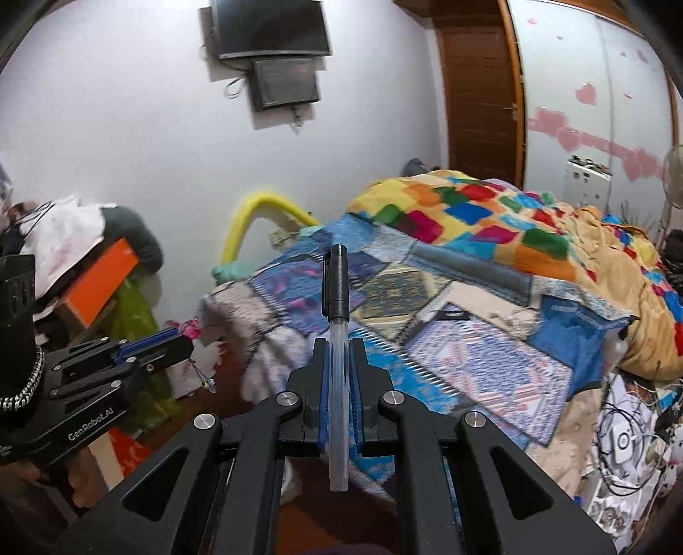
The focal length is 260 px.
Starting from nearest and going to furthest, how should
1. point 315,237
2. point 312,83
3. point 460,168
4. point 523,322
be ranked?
point 523,322 < point 315,237 < point 312,83 < point 460,168

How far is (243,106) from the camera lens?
1.033m

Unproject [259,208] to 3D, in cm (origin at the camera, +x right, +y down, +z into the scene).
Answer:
(-38.4, -39.0, 130.6)

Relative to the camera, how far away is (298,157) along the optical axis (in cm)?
138.0

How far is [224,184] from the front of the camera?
1134mm

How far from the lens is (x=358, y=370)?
9.6 cm

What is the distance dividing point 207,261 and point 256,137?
67.8 cm

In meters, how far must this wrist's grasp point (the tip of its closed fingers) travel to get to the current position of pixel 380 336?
0.385

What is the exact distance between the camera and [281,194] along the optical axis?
1.396 m

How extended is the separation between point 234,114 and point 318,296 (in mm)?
1043

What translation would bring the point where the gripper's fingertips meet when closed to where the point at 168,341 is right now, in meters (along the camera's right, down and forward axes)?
(-0.110, 0.002, 0.018)

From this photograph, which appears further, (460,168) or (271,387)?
(460,168)

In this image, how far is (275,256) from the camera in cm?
150.0

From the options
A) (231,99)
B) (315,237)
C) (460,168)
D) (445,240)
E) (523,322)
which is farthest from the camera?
(460,168)

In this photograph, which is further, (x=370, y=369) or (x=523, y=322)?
(x=523, y=322)

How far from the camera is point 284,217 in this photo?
1.448 metres

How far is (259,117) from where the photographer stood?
3.668 ft

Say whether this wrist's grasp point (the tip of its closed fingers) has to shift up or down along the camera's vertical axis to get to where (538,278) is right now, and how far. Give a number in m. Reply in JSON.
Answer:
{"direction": "up", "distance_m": 0.048}

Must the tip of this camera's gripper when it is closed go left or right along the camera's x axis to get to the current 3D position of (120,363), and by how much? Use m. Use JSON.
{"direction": "left", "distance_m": 0.130}

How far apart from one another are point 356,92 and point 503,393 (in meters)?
1.879

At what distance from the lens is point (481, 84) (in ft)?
5.805

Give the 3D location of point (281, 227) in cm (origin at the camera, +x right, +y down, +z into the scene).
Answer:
(-29.2, -31.6, 146.5)

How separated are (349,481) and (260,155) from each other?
1375mm

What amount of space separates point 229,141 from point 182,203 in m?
0.371

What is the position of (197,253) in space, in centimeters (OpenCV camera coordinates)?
(-65.6, -14.0, 115.3)

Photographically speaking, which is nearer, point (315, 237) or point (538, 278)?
point (538, 278)

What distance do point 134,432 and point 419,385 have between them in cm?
112.7
